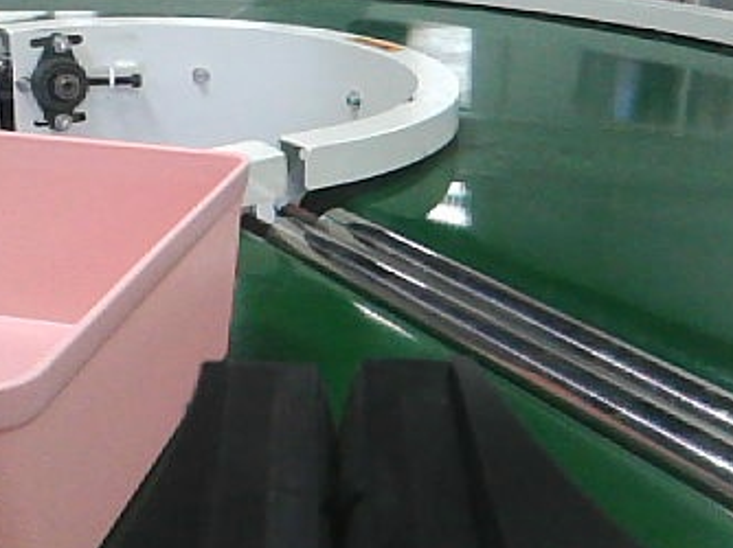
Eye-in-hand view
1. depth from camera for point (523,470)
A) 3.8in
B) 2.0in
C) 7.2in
A) 3.8in
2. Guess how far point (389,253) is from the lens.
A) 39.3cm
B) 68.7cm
B) 68.7cm
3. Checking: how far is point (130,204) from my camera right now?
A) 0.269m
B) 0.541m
B) 0.541m
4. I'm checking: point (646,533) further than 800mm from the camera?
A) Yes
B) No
B) No
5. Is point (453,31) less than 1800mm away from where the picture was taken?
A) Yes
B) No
A) Yes
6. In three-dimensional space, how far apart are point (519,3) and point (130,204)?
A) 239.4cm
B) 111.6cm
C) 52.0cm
B) 111.6cm
